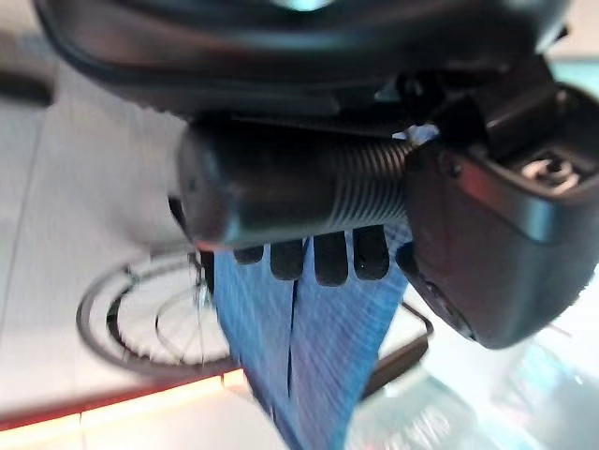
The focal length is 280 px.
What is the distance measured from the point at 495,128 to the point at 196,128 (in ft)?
0.208

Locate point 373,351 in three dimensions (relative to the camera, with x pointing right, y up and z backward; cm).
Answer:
(3.7, -7.1, -17.2)

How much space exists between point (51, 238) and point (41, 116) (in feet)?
0.857

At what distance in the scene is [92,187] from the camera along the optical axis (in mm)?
626

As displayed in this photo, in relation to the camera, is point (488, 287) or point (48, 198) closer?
point (488, 287)

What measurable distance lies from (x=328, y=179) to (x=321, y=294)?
138 mm

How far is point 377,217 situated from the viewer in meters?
0.088

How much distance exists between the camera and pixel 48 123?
53.1cm

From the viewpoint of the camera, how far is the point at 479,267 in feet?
0.205

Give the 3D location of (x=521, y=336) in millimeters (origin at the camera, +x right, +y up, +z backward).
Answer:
(47, -23, -65)

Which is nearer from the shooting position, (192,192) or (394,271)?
(192,192)

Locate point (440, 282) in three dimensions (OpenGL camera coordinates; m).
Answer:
(0.034, -0.013, -0.076)

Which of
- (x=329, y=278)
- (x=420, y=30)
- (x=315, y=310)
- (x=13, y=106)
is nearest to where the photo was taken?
(x=420, y=30)

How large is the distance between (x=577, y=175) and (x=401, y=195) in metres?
0.040

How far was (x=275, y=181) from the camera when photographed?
0.065 metres

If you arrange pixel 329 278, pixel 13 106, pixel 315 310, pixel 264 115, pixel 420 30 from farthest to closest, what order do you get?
pixel 13 106 > pixel 315 310 > pixel 329 278 > pixel 264 115 > pixel 420 30

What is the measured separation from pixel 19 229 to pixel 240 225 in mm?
787

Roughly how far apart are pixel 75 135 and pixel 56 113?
4.6 centimetres

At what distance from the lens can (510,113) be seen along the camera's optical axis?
0.054 m

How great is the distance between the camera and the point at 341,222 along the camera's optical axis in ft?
0.266

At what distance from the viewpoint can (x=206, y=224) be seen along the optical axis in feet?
0.223

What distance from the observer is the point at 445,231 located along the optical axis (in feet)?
0.219
